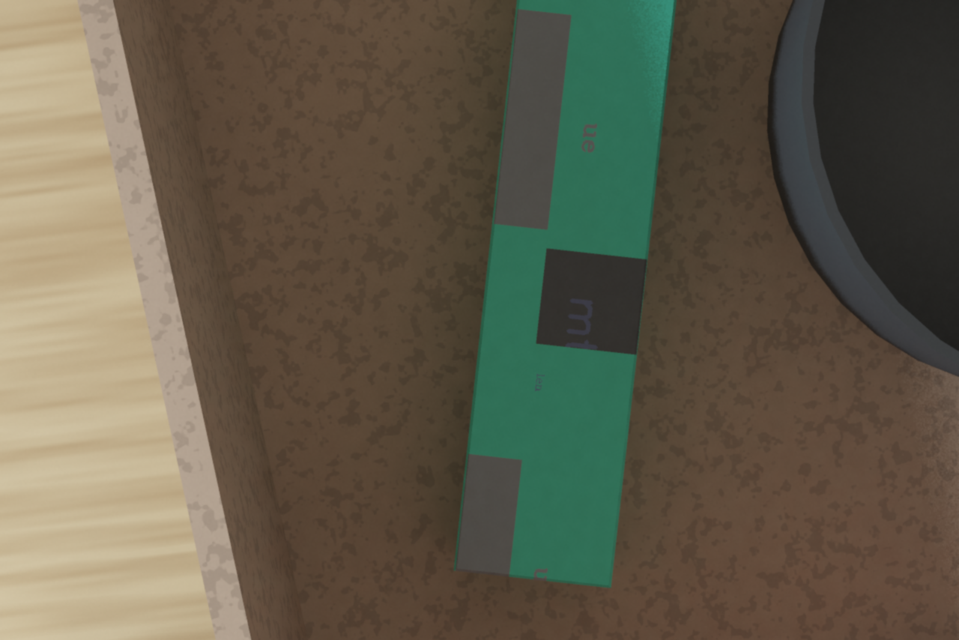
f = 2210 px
The distance from the camera to point (843,590) is 67 centimeters.
Measured point to point, point (924,511) and point (443,560) are 15 centimeters apart.
Measured point to point, point (939,91) and point (456,33) are 15 centimeters apart.
The z-distance from the camera to point (924,511) is 66 centimeters.
In camera coordinates, point (443,560) has a depth of 67 centimeters.
